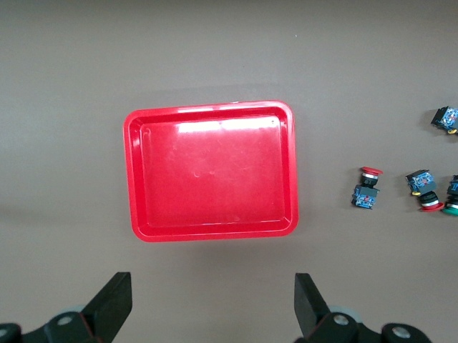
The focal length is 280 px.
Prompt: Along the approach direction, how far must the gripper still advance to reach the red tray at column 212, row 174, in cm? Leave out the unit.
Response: 40.9

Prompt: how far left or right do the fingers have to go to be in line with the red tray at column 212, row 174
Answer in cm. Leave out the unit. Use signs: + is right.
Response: -2.9

